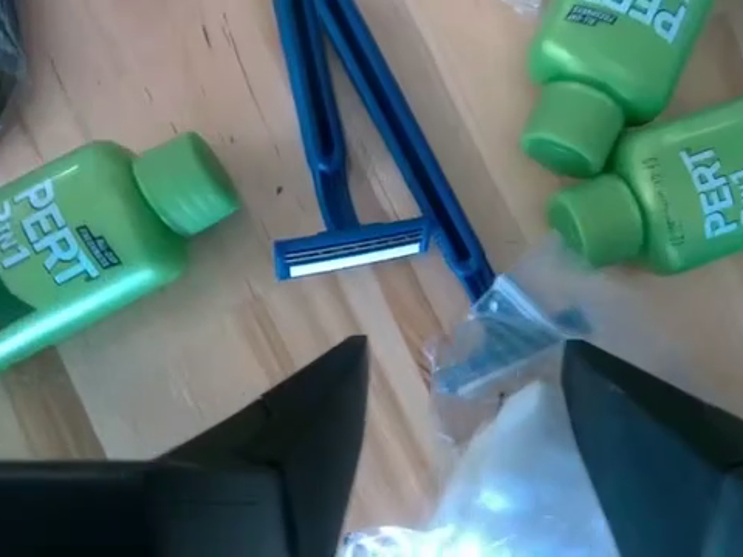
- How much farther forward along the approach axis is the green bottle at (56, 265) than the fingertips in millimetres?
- About 14 millimetres.
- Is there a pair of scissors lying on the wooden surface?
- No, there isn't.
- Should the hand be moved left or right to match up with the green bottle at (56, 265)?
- Left.
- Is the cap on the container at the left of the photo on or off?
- The cap is on.
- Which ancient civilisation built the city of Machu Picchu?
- The Inca built Machu Picchu.
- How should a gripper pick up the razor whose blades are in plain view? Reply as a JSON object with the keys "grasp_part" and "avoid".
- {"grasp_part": "handle", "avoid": "blades"}
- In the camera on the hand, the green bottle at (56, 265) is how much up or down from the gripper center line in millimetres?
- 20 millimetres up.
